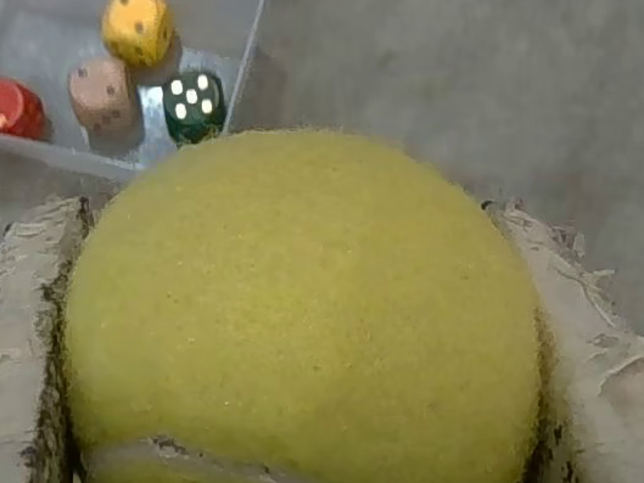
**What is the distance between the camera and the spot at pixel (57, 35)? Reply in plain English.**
Relative to the camera, the spot at pixel (57, 35) sits at a depth of 0.710 m.

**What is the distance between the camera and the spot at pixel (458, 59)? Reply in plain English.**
Relative to the camera, the spot at pixel (458, 59) sits at a depth of 0.717 m.

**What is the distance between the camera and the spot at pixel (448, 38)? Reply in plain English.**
Relative to the camera, the spot at pixel (448, 38) sits at a depth of 0.722 m.

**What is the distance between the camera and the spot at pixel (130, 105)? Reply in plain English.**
Relative to the camera, the spot at pixel (130, 105) sits at a depth of 0.664 m.

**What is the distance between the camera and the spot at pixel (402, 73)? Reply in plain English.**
Relative to the camera, the spot at pixel (402, 73) sits at a depth of 0.712 m.

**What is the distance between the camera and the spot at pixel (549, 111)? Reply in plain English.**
Relative to the camera, the spot at pixel (549, 111) sits at a depth of 0.707 m.

